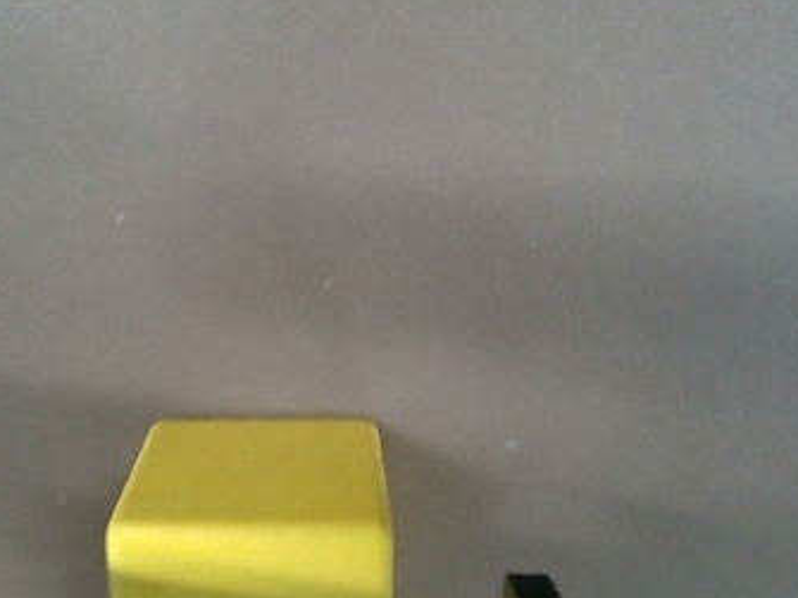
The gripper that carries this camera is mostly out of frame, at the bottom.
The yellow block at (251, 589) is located 0.007 metres from the end effector's fingertips.
